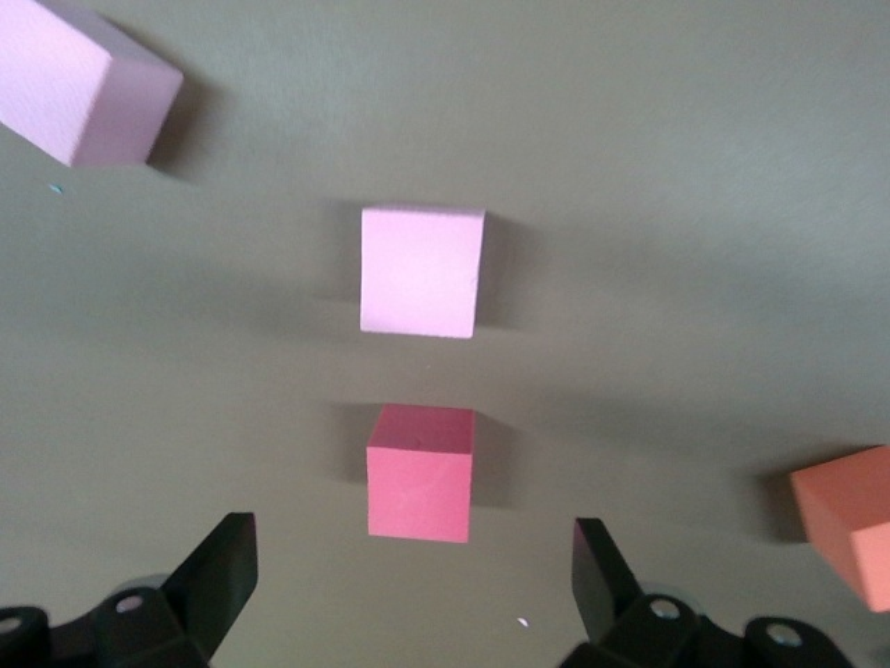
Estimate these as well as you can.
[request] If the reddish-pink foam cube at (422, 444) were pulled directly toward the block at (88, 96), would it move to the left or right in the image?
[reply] Left.
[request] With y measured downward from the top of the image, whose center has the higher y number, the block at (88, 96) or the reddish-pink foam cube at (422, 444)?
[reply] The reddish-pink foam cube.
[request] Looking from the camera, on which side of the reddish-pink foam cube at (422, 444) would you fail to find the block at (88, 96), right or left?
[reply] Right.
